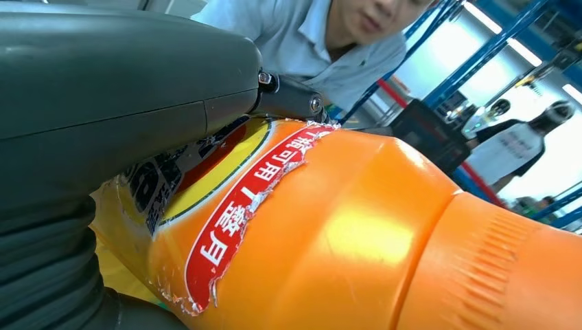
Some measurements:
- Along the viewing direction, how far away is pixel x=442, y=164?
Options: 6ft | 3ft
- 6ft
